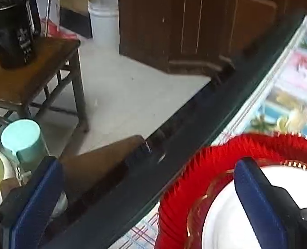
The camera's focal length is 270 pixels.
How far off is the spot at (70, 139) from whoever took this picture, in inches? 45.8
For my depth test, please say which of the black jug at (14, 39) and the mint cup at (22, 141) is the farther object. black jug
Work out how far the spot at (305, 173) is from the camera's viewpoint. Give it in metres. 0.183
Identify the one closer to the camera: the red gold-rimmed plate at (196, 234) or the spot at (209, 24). red gold-rimmed plate at (196, 234)
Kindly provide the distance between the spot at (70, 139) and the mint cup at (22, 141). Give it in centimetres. 83.0
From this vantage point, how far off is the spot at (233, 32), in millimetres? 1424
